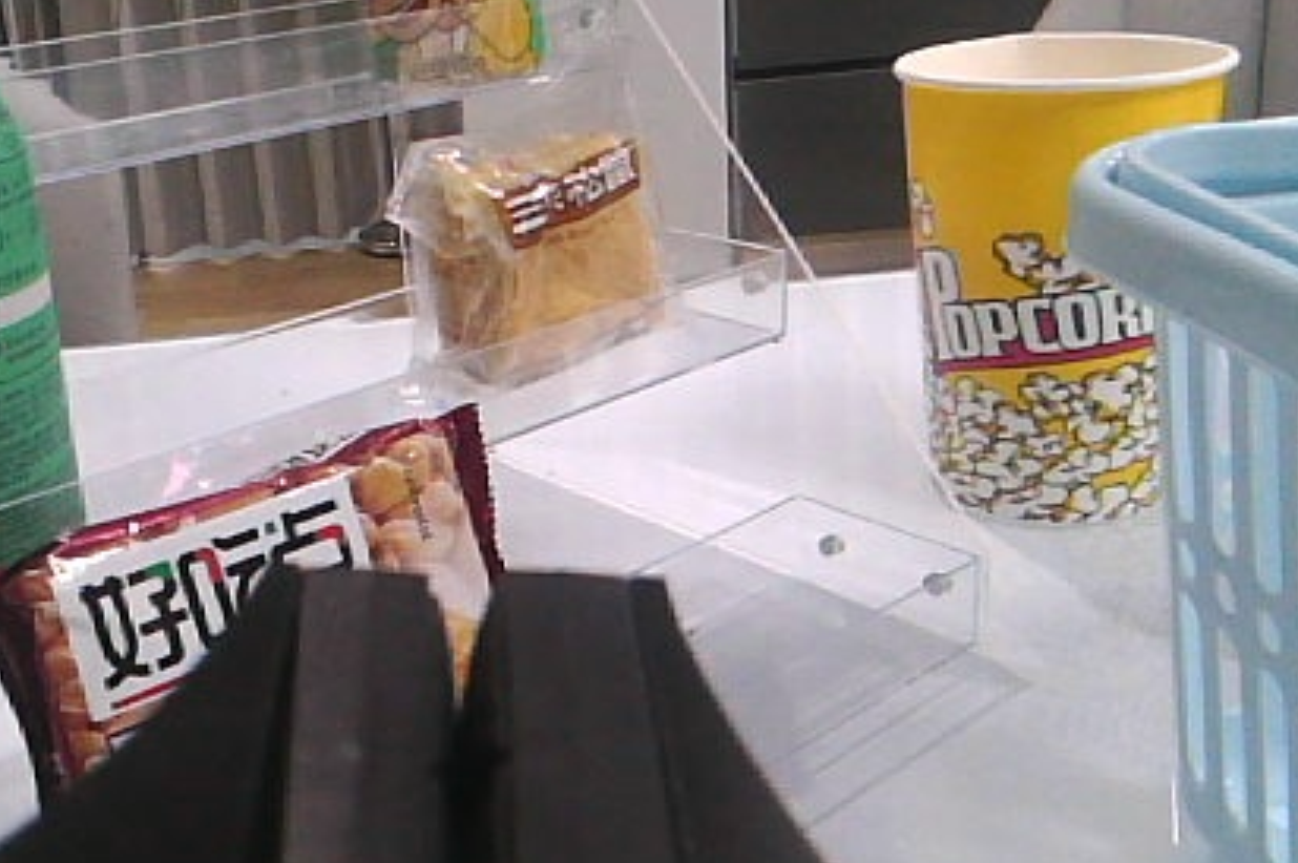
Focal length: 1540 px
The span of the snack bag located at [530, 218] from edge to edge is 0.083 m.
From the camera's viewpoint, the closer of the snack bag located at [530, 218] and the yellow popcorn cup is the snack bag.
